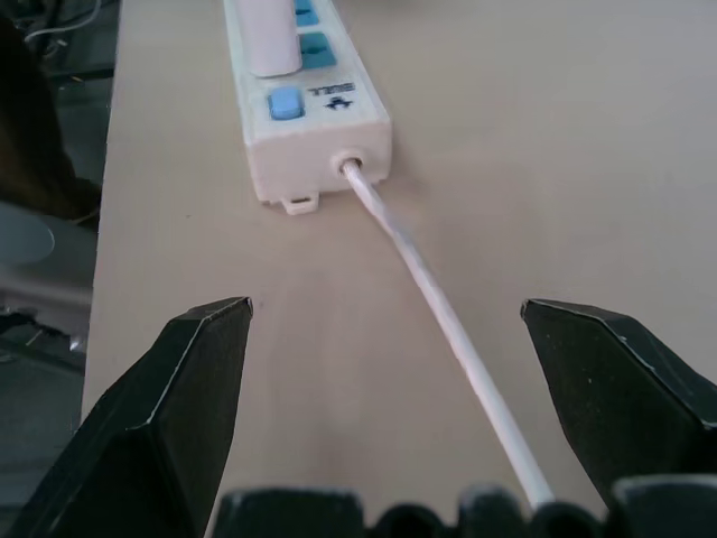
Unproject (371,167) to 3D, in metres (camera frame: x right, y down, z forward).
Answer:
(0.008, -0.042, 0.184)

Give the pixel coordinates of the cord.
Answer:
(443, 315)

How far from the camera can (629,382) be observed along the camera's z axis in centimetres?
6.7

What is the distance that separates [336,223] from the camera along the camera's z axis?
7.82 inches

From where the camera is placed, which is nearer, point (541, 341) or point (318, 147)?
point (541, 341)

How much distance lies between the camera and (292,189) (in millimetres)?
181

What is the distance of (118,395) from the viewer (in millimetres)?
61

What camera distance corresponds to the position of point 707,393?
6.0cm

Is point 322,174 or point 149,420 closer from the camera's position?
point 149,420

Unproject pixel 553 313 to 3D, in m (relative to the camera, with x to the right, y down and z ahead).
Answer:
(0.041, 0.009, 0.091)

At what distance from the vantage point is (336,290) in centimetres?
17.8

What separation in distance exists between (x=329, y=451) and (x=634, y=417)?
0.087 m

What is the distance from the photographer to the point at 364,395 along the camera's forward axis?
14.3cm

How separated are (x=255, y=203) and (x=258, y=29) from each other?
0.233 ft

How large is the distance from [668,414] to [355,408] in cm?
9.4

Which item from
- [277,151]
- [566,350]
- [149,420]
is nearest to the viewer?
[149,420]

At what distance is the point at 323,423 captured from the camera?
137 millimetres

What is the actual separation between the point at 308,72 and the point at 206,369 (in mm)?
154
